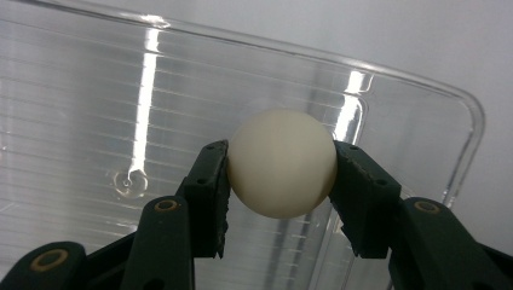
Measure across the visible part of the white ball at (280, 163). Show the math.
Actual span ≈ 3.3 cm
Edges: (229, 163), (335, 163)
Span in pixels = 335 − 229 = 106 px
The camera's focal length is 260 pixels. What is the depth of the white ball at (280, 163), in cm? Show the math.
Distance = focal length × actual span ÷ span in pixels = 260 × 3.3 ÷ 106 = 8.1 cm
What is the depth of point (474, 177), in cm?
16.7
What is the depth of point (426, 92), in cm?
15.4
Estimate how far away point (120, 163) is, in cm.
15.9
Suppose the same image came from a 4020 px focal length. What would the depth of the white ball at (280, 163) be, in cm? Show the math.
Distance = focal length × actual span ÷ span in pixels = 4020 × 3.3 ÷ 106 = 125.2 cm
